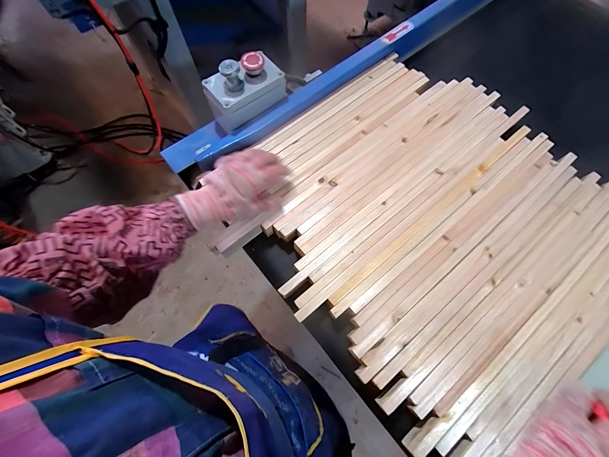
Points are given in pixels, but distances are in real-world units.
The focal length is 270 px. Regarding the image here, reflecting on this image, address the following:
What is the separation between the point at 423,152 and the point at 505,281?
0.253 meters

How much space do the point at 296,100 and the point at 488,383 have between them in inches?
21.31

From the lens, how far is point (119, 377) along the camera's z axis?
0.671 feet

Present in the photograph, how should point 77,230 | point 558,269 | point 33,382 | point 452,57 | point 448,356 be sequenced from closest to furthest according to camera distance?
point 33,382 < point 77,230 < point 448,356 < point 558,269 < point 452,57

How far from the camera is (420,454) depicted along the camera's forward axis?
1.130ft

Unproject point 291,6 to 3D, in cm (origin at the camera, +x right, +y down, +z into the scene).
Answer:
(-5.7, -98.6, 121.7)

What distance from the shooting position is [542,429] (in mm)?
278

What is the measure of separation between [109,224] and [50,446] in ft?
0.815

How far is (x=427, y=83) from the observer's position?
562 mm

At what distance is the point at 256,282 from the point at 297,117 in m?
0.947

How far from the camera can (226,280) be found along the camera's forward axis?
1.326 m

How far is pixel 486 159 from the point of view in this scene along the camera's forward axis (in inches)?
19.65

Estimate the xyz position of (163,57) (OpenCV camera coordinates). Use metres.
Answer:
(-0.530, -0.645, 1.032)

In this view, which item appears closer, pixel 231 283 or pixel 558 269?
pixel 558 269

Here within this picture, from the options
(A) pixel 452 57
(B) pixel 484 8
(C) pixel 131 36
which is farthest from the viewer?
(C) pixel 131 36

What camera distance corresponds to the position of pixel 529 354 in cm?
38.6

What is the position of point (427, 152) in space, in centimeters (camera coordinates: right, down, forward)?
(22.8, -14.0, 50.5)

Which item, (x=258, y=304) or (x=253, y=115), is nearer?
(x=253, y=115)

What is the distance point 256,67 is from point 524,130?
0.511 m

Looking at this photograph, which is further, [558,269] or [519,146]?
[519,146]

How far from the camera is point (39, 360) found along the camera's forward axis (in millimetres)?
187

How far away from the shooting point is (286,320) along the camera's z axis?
1.252m

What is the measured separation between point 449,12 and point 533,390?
77.6 centimetres
